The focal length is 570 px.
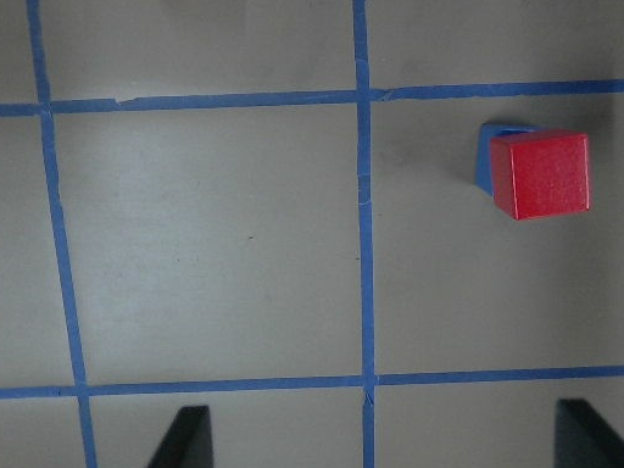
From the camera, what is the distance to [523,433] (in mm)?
497

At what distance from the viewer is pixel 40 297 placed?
1.572 ft

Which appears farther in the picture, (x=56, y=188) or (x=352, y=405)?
(x=352, y=405)

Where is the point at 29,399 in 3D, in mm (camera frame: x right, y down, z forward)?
(-242, 141, 502)

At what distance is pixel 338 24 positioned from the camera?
419mm

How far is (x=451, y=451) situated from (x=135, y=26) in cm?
43.8

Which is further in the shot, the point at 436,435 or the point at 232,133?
the point at 436,435

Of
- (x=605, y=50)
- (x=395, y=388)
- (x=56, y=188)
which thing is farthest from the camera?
(x=395, y=388)

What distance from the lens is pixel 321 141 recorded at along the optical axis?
44.1 cm

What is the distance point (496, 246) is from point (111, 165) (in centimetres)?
31.4

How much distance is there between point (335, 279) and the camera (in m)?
0.468

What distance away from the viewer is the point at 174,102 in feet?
1.435

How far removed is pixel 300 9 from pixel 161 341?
0.957 feet

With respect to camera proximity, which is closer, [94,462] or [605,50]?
[605,50]

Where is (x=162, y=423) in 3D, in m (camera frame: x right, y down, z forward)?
(-0.129, 0.164, 0.505)

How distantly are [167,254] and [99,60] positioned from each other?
158mm

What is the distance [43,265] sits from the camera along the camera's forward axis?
0.472 m

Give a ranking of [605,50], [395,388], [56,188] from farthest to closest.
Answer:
[395,388] → [56,188] → [605,50]

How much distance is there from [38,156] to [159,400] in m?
0.225

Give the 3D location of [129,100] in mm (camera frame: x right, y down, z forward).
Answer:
(-140, -103, 438)

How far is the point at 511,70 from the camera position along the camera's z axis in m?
0.423

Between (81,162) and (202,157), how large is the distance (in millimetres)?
95

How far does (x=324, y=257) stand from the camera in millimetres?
464
